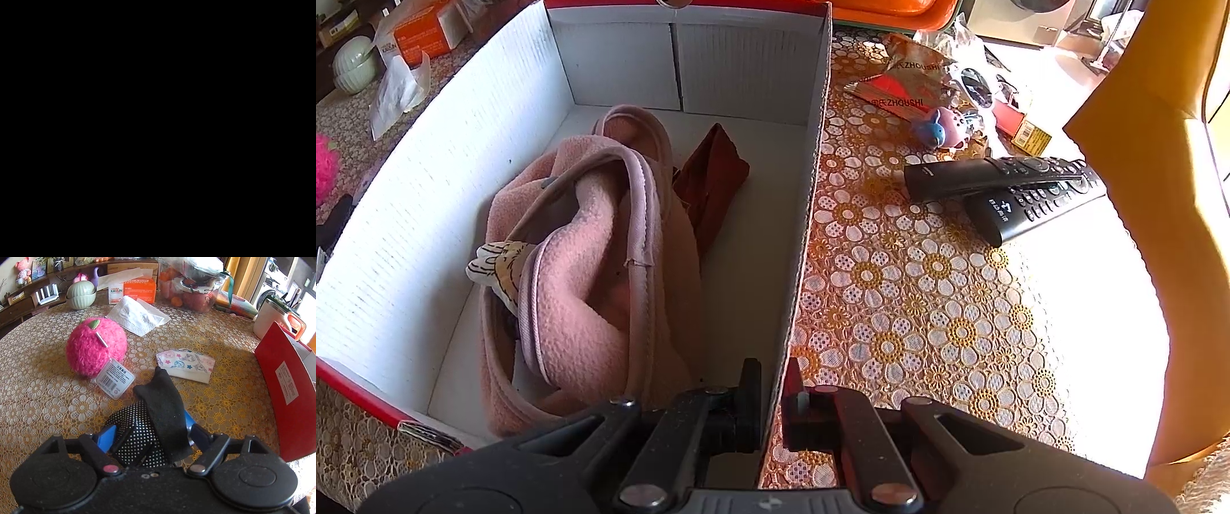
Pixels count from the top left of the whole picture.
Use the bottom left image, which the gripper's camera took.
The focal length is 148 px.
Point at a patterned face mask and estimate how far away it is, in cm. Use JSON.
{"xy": [185, 364], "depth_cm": 24.7}
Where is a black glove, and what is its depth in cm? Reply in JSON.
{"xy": [163, 407], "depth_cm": 16.4}
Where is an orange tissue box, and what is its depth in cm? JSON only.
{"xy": [136, 289], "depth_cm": 31.8}
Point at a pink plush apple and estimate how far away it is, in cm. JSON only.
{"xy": [94, 346], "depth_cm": 16.9}
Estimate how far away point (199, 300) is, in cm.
34.0
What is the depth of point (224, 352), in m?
0.289
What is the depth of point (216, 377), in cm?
24.4
